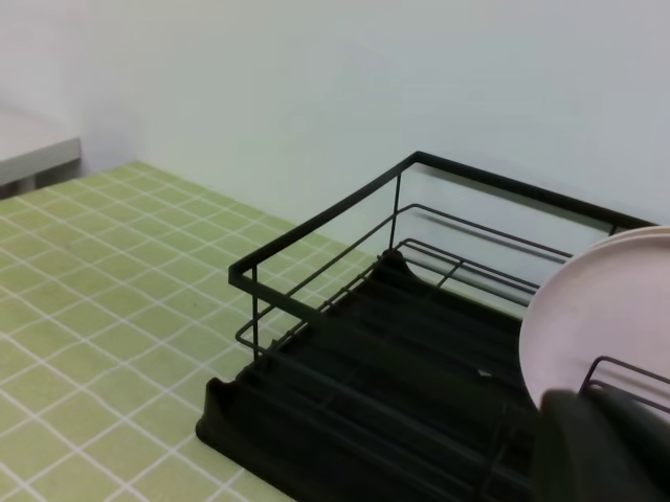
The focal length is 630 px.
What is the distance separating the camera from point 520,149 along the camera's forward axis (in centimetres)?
59.5

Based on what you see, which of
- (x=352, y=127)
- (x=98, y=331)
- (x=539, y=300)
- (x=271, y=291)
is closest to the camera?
(x=271, y=291)

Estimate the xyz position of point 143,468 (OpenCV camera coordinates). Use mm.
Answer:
(-118, 130, 421)

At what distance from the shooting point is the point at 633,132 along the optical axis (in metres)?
0.54

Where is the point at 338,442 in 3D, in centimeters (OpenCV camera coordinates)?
(1.0, 12.2, 44.9)

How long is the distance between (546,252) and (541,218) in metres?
0.04

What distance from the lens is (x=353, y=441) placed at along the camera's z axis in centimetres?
45.2

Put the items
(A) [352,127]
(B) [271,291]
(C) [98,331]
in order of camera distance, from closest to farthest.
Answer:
(B) [271,291] < (C) [98,331] < (A) [352,127]

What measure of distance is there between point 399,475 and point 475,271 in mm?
286

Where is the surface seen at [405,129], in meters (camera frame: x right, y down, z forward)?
(0.083, -0.143, 0.648)

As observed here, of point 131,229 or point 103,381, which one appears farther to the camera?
point 131,229

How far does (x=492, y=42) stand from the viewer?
0.57 metres

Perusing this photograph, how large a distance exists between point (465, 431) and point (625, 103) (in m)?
0.30

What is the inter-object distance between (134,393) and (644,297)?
1.217 feet

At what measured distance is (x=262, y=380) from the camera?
0.48 metres

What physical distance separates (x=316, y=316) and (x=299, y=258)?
309 mm

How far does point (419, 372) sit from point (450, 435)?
0.13 m

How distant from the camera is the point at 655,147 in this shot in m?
0.54

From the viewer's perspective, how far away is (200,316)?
0.58 m

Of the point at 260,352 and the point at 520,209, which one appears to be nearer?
the point at 260,352

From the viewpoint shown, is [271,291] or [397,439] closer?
[271,291]

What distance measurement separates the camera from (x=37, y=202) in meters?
0.74

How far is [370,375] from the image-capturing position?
51.6 cm
